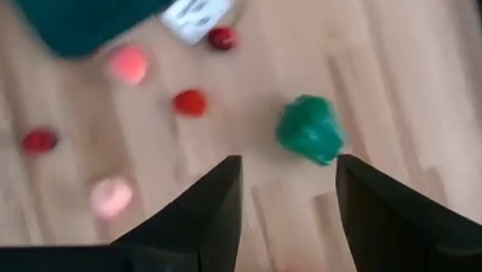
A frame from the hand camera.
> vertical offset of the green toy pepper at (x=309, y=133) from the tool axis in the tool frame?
down 5.5 centimetres
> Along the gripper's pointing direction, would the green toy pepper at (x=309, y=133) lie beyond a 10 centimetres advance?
yes
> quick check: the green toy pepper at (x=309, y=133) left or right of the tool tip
right
